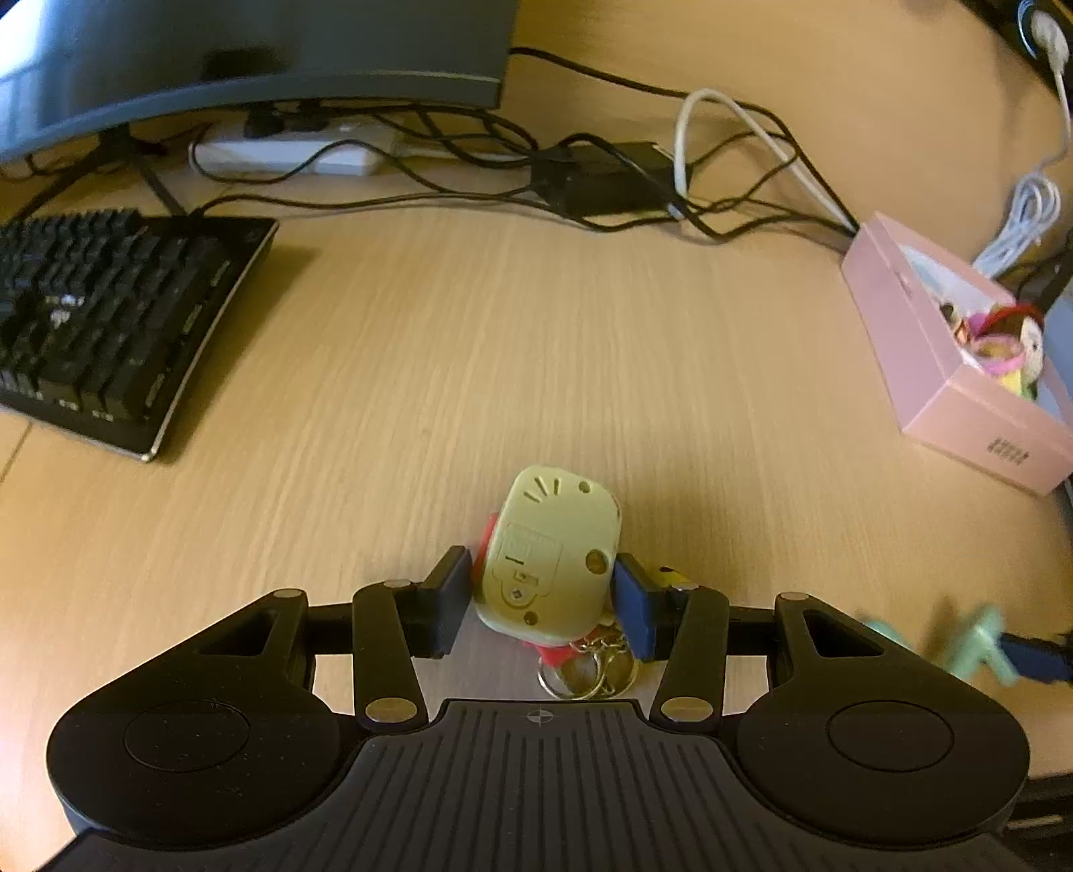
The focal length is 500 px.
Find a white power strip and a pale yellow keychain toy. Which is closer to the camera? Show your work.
White power strip: pixel (289, 155), depth ≈ 28.1 cm
Pale yellow keychain toy: pixel (550, 549), depth ≈ 13.8 cm
Depths: 13.8 < 28.1
Closer: pale yellow keychain toy
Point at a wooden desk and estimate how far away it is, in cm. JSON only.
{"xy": [536, 349], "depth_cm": 23.4}
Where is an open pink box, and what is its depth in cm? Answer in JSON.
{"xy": [939, 375], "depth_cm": 22.6}
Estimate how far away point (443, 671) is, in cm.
14.8
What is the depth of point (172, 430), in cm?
17.4
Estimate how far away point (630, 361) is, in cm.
24.1
